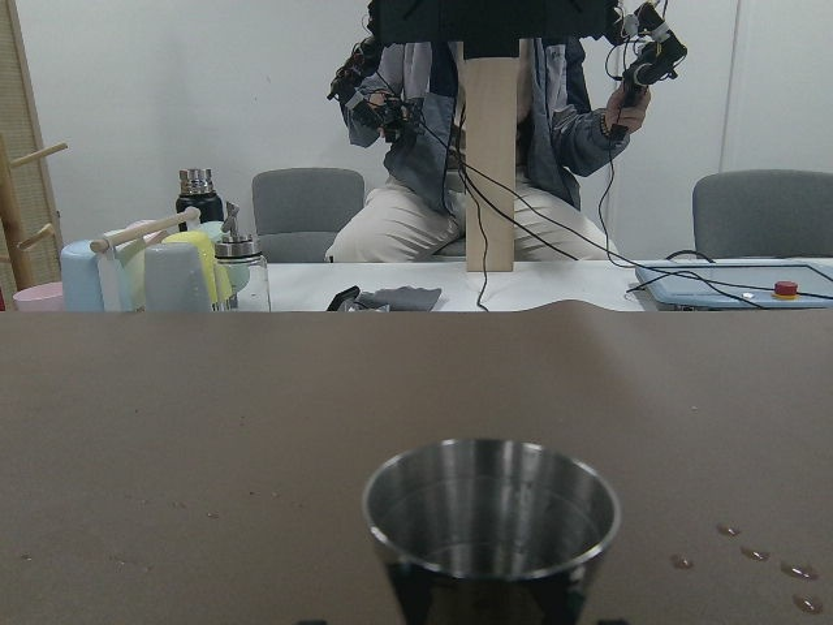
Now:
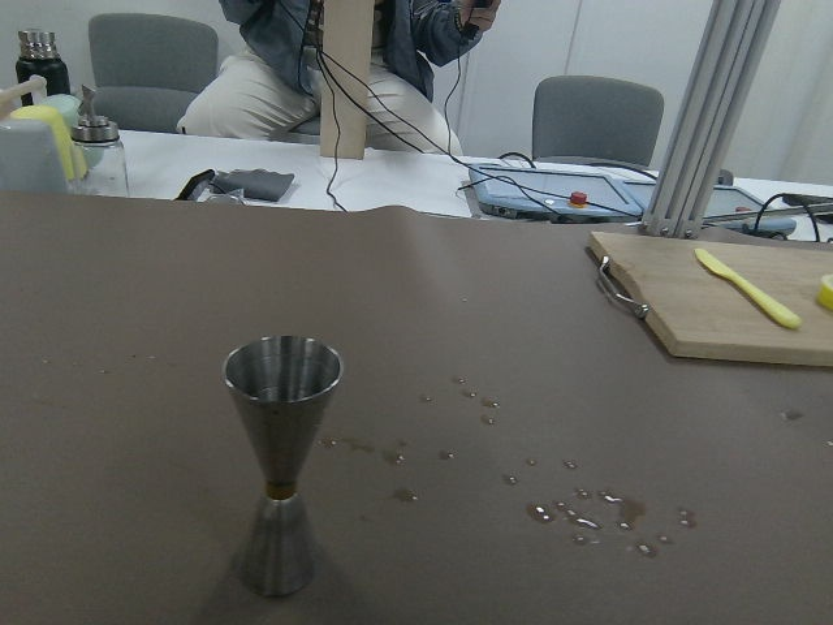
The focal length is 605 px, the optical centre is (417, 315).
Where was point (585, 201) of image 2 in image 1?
[794, 291]
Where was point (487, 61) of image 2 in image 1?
[631, 173]
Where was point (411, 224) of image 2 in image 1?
[593, 319]
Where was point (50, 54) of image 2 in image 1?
[206, 189]
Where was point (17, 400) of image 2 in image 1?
[94, 556]
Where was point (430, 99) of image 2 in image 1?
[578, 209]
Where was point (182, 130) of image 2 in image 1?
[330, 259]
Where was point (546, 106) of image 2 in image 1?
[707, 206]
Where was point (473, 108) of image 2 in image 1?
[619, 221]
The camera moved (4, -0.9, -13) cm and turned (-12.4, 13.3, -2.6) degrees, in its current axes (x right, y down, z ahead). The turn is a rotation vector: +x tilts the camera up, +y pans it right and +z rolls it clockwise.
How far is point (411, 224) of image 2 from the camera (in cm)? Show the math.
Same point in image 1: (593, 319)
Lens distortion: small
Corrected for the turn = (593, 319) rotated by (12.4, -13.3, 2.6) degrees = (452, 193)
Parallax in x = 452 - 411 = 41 px
Pixels from centre = 452 - 417 = 35 px
Depth = (focal length × move right - pixels from centre × move ahead) / parallax = (605 × 4 - 35 × (-13)) / 41 = (2420 - (-455)) / 41 = 2875 / 41 = 70.1 cm
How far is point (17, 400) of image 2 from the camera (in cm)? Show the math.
Same point in image 1: (94, 556)
Lens distortion: small
Corrected for the turn = (94, 556) rotated by (12.4, -13.3, 2.6) degrees = (-96, 422)
Parallax in x = -96 - 17 = -113 px
Pixels from centre = -96 - 417 = -513 px
Depth = (focal length × move right - pixels from centre × move ahead) / parallax = (605 × 4 - (-513) × (-13)) / (-113) = (2420 - 6669) / (-113) = -4249 / (-113) = 37.6 cm
